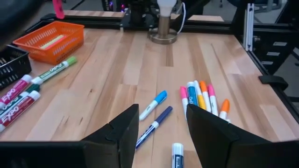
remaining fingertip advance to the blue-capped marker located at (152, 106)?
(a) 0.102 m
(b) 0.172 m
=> b
